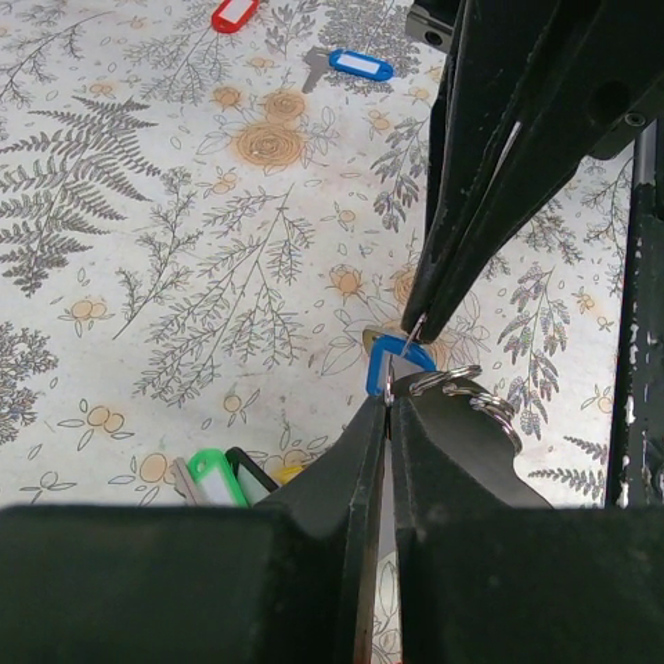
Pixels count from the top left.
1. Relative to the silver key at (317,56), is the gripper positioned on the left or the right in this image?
Right.
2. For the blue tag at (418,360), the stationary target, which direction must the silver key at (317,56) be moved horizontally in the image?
Right.
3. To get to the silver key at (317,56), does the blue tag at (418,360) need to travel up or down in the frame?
Up.
